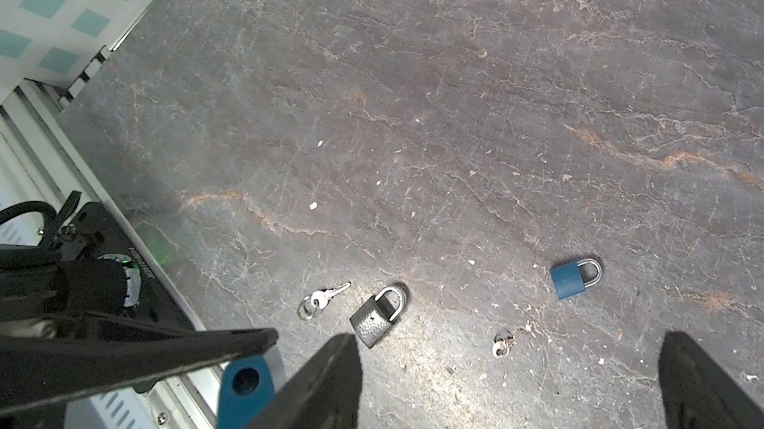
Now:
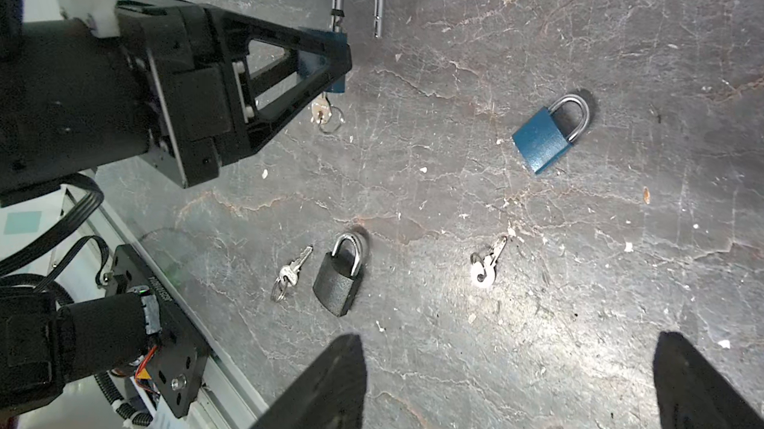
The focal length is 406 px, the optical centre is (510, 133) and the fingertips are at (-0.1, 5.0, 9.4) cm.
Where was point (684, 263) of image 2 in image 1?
[629, 380]
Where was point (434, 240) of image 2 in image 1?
[466, 314]
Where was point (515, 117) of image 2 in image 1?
[550, 255]
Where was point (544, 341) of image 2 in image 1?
[532, 405]
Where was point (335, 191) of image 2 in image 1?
[386, 247]
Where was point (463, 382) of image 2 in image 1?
[463, 419]
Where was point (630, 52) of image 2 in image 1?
[632, 248]
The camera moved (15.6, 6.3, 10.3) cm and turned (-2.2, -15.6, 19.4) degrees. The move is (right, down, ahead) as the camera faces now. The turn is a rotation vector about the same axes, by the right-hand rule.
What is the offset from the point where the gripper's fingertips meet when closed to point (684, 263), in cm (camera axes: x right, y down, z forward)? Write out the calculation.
Same point in image 1: (629, 380)
Lens distortion: small
Corrected for the turn = (629, 380) rotated by (2.2, 15.6, -19.4) degrees = (845, 316)
Disparity in x = 845 - 684 = 161 px
Pixels from centre = 845 - 510 = 335 px
Depth = (focal length × move right - pixels from centre × move ahead) / disparity = (406 × 15.6 - 335 × 10.3) / 161 = (6333.6 - 3450.5) / 161 = 2883.1 / 161 = 17.9 cm
Right of the camera ≈ 7.7 cm
Down from the camera ≈ 5.4 cm
Offset = (right, down, depth) - fingertips = (7.7, 5.4, 17.9) - (-0.1, 5.0, 9.4) = (7.8, 0.4, 8.5) cm
Between the fingers? no
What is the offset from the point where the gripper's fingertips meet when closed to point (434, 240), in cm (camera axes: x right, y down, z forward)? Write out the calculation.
Same point in image 1: (466, 314)
Lens distortion: small
Corrected for the turn = (466, 314) rotated by (2.2, 15.6, -19.4) degrees = (636, 286)
Disparity in x = 636 - 434 = 202 px
Pixels from centre = 636 - 510 = 126 px
Depth = (focal length × move right - pixels from centre × move ahead) / disparity = (406 × 15.6 - 126 × 10.3) / 202 = (6333.6 - 1297.8) / 202 = 5035.8 / 202 = 24.9 cm
Right of the camera ≈ -4.7 cm
Down from the camera ≈ 6.2 cm
Offset = (right, down, depth) - fingertips = (-4.7, 6.2, 24.9) - (-0.1, 5.0, 9.4) = (-4.6, 1.2, 15.5) cm
Between the fingers? no
